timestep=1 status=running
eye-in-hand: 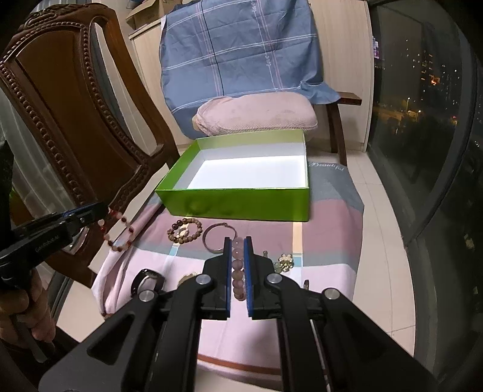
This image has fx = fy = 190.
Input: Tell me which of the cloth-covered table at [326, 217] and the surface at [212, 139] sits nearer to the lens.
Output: The cloth-covered table at [326, 217].
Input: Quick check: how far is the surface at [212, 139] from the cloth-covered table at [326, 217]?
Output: 324 mm.
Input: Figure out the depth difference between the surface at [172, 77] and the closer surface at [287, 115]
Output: 445 mm.
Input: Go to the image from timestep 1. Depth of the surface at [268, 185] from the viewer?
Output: 378 mm.
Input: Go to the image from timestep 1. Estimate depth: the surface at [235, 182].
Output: 406 mm.
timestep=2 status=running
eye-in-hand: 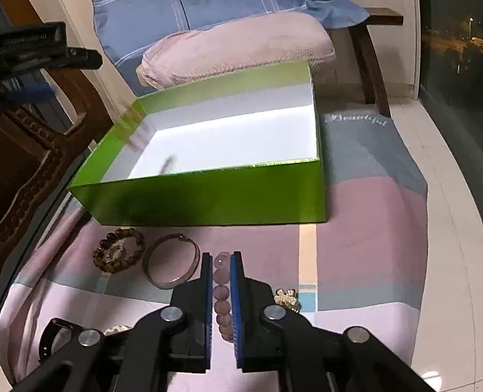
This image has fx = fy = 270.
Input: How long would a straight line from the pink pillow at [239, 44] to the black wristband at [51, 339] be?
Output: 516 mm.
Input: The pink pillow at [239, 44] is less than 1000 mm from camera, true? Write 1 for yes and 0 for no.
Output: 1
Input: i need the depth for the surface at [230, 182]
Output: 211 mm.
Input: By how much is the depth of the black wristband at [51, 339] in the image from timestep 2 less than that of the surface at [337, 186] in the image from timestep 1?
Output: 129 mm.
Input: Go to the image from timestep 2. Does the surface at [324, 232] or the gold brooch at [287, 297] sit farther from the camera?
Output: The surface at [324, 232].
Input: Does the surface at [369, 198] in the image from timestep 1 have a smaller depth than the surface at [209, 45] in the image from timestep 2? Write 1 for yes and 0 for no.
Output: 0
